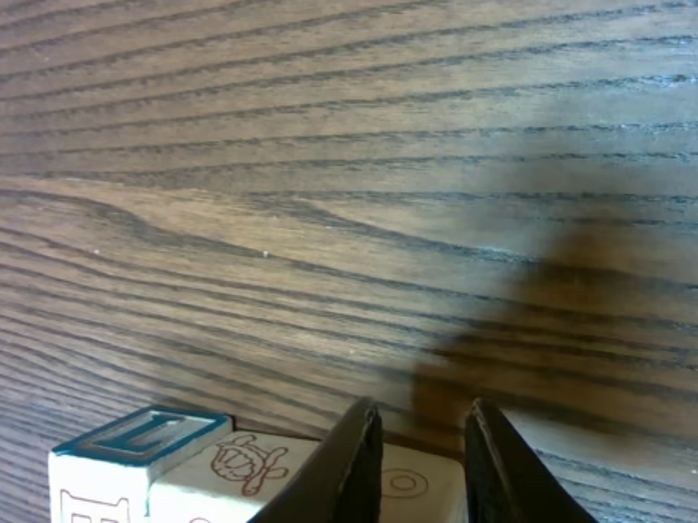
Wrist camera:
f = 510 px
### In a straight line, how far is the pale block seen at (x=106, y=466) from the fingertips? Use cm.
Roughly 7.2 cm.

